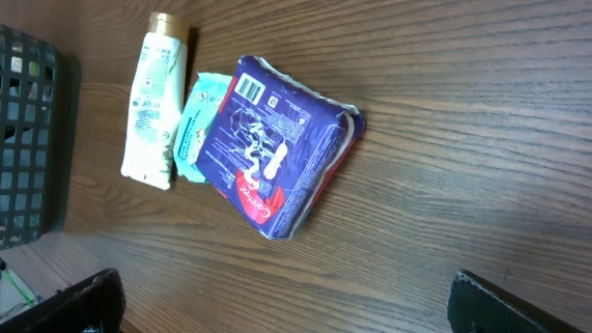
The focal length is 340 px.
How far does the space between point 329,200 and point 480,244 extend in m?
0.127

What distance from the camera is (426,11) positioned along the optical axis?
27.6cm

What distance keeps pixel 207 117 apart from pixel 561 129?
304 mm

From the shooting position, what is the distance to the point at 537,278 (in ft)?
0.761

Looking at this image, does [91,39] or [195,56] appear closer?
[195,56]

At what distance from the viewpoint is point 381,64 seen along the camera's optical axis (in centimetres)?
29.5

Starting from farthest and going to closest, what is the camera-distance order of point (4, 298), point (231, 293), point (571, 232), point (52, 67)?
point (4, 298) → point (52, 67) → point (231, 293) → point (571, 232)

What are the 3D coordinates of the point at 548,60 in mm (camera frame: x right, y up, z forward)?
(172, 72, 233)

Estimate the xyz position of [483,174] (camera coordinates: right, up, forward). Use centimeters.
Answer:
(13.8, -0.6, 25.1)

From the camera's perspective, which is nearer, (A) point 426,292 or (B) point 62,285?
(A) point 426,292

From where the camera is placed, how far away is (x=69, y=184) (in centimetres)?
59.7

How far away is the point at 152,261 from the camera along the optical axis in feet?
1.500

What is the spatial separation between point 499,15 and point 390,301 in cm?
23.7

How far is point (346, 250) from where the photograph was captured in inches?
12.05

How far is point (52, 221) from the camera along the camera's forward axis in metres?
0.594

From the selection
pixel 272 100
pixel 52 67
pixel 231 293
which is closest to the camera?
pixel 272 100

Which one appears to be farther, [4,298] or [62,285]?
[4,298]

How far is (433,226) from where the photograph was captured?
0.878ft

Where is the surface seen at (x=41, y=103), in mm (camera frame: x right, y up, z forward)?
(-422, 105, 537)

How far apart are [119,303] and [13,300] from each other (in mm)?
3549

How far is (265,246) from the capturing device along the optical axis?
0.355 meters

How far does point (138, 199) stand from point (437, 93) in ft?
1.361

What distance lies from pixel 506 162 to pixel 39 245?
0.804m
